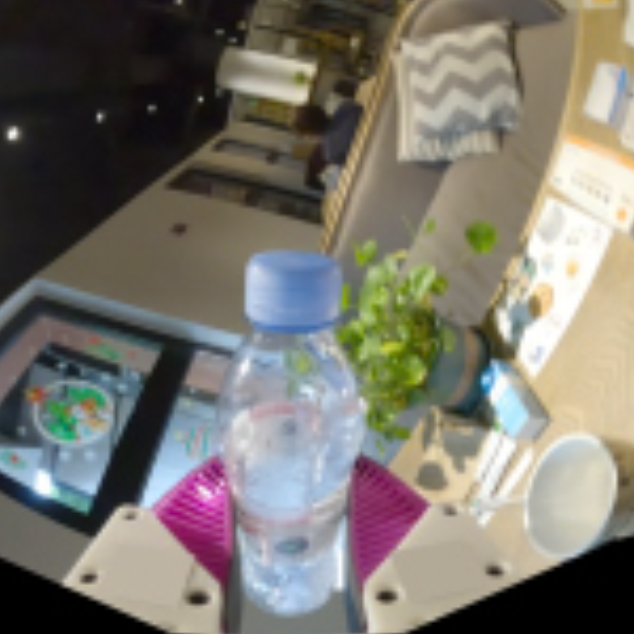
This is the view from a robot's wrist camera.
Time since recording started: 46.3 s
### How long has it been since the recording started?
46.3 s

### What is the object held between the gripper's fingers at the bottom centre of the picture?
It is a clear plastic bottle with a blue cap.

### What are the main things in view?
A plastic bottle, a leafy potted plant, a white cup, a patterned cushion, a sofa, a table with papers and a small box on it, and a screen are in view.

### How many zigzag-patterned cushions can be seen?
Just one

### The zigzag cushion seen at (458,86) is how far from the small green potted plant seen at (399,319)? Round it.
Approx. 0.88m.

